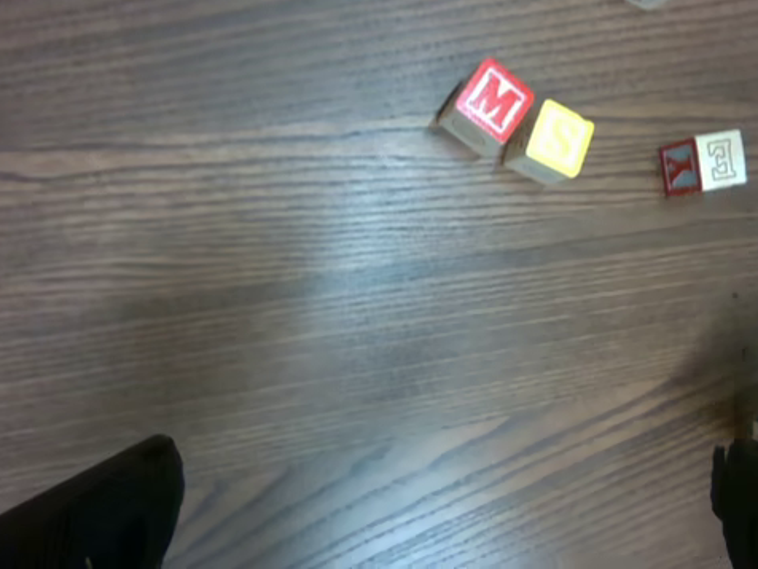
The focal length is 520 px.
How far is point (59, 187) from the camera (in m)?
0.223
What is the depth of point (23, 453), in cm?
22.4
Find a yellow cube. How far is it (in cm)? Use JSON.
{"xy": [545, 155], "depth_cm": 25.0}
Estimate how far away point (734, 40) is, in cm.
31.2
